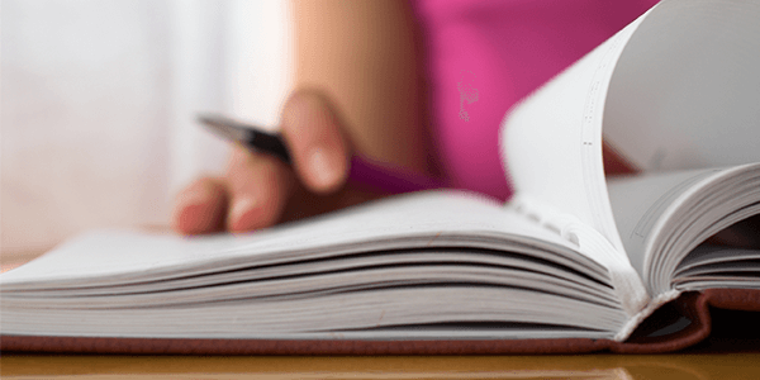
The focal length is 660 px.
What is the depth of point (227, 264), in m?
0.169
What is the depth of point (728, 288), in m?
0.162
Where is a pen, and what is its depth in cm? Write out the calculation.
Location: (357, 162)
Edges: (200, 119), (443, 185)
Apparent size = √((443 − 200)² + (185 − 119)²) = 252 px
Actual size ≈ 11.5 cm
Depth = focal length × actual size / apparent size = 660 × 11.5 / 252 = 30.1 cm
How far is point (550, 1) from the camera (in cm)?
38.3
